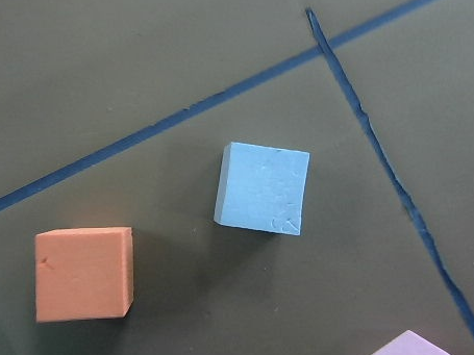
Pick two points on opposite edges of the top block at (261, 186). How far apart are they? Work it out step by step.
Actual span ≈ 6.1 cm
Endpoints: (256, 229), (267, 146)
Apparent span = √((267 − 256)² + (229 − 146)²) = 84 px
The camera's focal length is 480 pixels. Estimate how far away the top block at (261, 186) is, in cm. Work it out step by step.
Distance = focal length × actual span / apparent span = 480 × 6.1 / 84 = 34.9 cm
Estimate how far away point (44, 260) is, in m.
0.351
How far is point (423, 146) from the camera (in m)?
0.426
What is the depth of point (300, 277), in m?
0.412
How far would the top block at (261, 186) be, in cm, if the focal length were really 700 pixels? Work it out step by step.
Distance = focal length × actual span / apparent span = 700 × 6.1 / 84 = 50.8 cm
